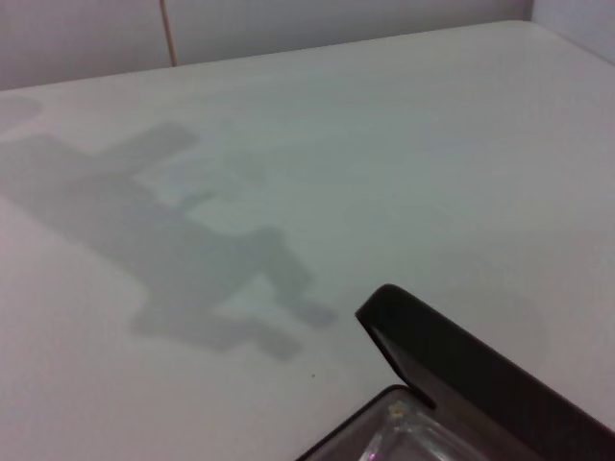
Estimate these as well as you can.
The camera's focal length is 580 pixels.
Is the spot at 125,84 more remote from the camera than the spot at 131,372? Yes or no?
yes

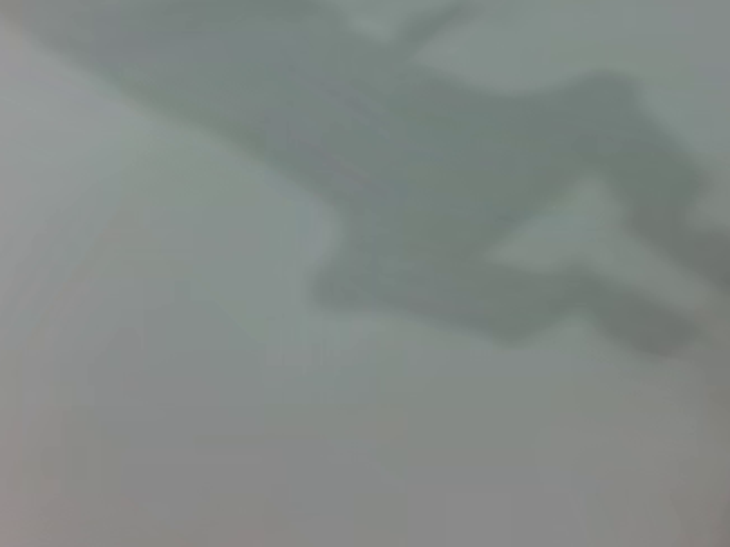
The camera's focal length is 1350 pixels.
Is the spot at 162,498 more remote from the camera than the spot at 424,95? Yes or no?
no

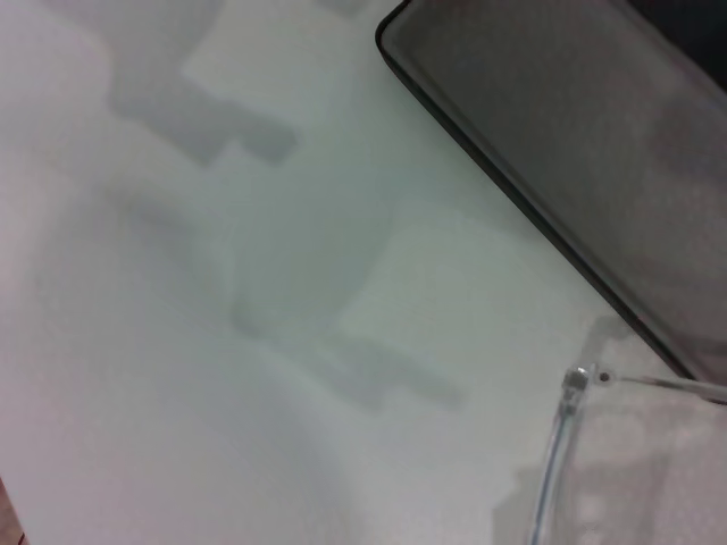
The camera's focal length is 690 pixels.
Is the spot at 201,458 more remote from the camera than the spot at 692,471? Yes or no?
yes

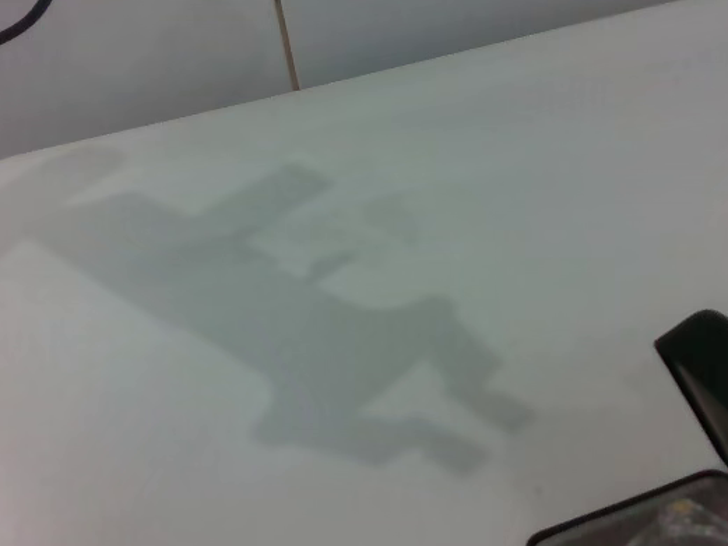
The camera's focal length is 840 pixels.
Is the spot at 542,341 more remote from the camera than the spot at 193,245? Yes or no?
no

